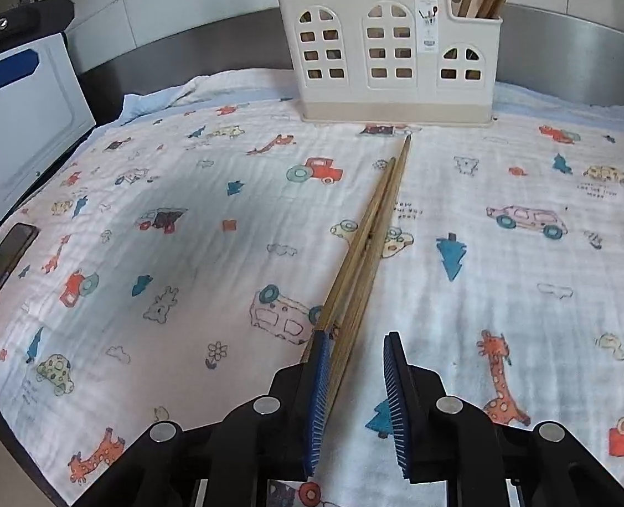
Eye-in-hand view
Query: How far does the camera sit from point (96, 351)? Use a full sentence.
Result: In this image, the depth of point (96, 351) is roughly 18.2 cm.
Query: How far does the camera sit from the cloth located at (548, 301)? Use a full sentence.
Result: In this image, the depth of the cloth located at (548, 301) is roughly 14.7 cm.
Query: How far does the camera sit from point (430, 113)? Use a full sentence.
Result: In this image, the depth of point (430, 113) is roughly 28.0 cm.
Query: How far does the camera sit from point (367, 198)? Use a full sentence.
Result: In this image, the depth of point (367, 198) is roughly 22.7 cm.
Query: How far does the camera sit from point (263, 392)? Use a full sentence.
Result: In this image, the depth of point (263, 392) is roughly 14.8 cm.
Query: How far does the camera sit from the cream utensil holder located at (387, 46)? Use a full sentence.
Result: In this image, the depth of the cream utensil holder located at (387, 46) is roughly 24.3 cm.
